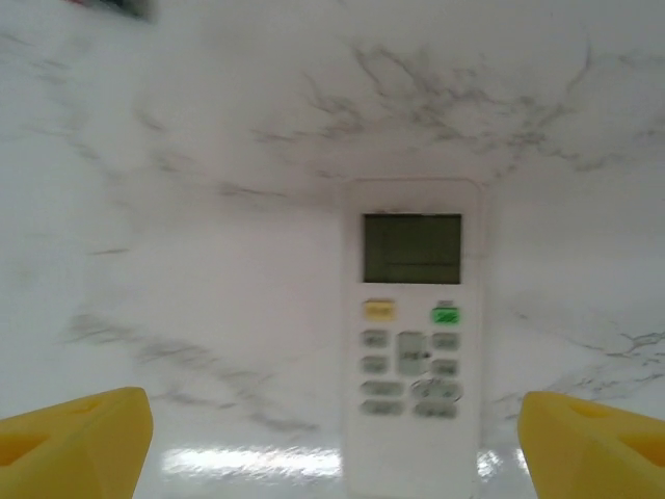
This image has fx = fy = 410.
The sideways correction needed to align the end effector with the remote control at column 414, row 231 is 33 mm to the right.
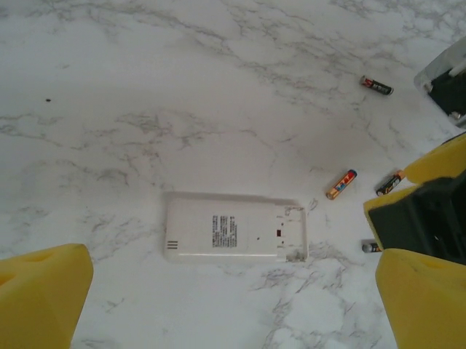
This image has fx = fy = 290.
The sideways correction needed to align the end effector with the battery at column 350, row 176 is 118 mm to the right.
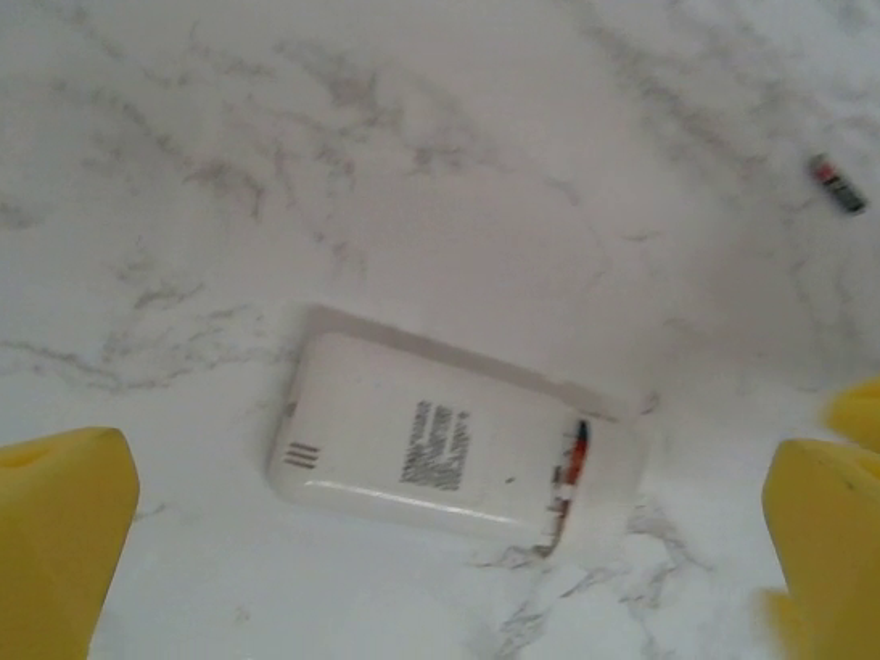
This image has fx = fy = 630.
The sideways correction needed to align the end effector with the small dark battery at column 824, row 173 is 197 mm to the right.
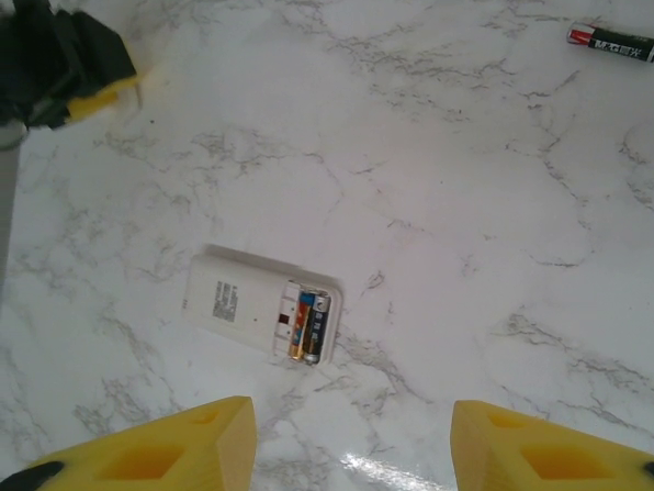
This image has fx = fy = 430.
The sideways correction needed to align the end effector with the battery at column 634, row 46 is 133 mm to the right.
